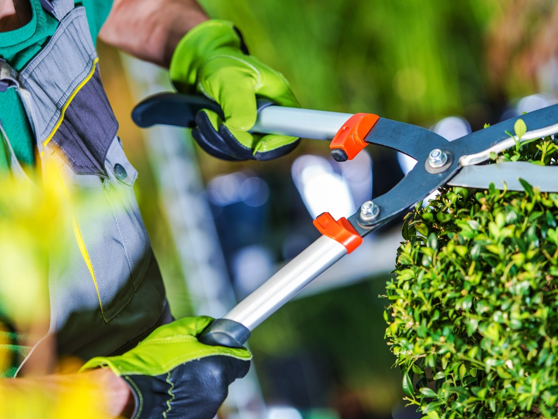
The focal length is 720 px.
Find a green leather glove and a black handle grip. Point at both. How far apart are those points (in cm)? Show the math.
Green leather glove: at (231, 90), depth ≈ 72.5 cm
Black handle grip: at (172, 109), depth ≈ 74.9 cm
Difference across the image ≈ 6.8 cm
Depth difference = 74.9 − 72.5 = 2.4 cm
Total distance = √(difference across the image² + depth difference²) = √(6.8² + 2.4²) = 7.2 cm
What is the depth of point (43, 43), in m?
0.602
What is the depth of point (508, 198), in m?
0.535
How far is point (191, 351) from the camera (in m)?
0.594
